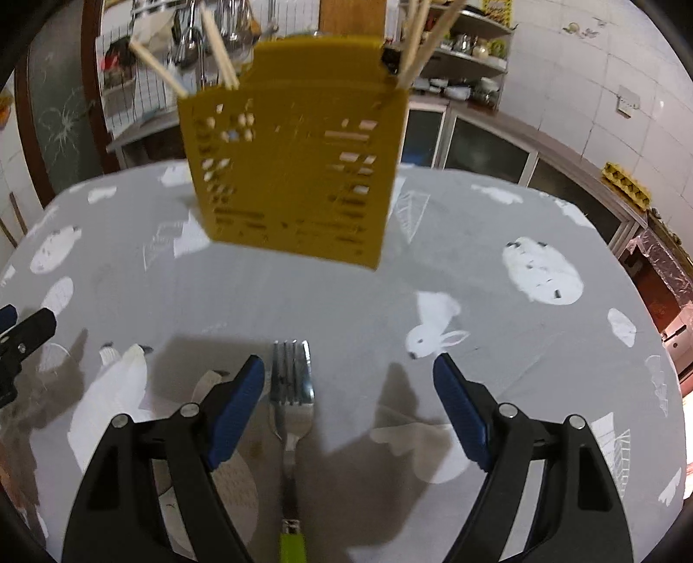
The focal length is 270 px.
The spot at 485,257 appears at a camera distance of 0.217 m.
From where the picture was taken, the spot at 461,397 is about 0.083 m away.
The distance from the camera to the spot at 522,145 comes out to 0.850 m.
